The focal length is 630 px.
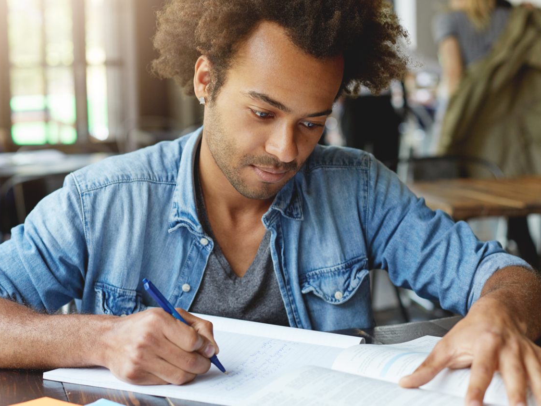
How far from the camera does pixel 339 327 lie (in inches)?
48.3

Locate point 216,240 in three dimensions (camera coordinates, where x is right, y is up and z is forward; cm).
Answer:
(-11, -7, 123)

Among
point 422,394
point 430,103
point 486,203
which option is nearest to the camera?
point 422,394

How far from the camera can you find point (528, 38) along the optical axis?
3199mm

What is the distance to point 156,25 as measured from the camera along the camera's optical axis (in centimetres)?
142

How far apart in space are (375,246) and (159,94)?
5.75m

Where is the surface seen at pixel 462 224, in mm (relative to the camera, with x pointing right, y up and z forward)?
(388, -43, 1274)

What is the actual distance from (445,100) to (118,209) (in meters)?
3.07

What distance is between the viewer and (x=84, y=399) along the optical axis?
0.78 m

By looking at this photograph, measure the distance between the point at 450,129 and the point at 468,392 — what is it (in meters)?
2.73

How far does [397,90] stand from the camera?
4851 mm

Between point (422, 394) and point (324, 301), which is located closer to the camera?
point (422, 394)

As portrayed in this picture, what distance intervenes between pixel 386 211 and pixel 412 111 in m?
5.21

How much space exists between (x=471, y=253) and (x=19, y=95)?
571cm

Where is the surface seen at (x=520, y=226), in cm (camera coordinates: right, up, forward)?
(109, -10, 276)

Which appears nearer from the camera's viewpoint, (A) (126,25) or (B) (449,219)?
(B) (449,219)

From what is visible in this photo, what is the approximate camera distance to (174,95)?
6722 millimetres

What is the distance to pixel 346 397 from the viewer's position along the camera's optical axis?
0.74 m

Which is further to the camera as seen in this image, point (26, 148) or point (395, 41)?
point (26, 148)

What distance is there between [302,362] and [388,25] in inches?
31.1

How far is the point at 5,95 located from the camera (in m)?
5.91

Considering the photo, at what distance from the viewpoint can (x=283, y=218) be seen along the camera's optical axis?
1257mm

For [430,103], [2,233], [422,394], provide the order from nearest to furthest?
[422,394], [2,233], [430,103]
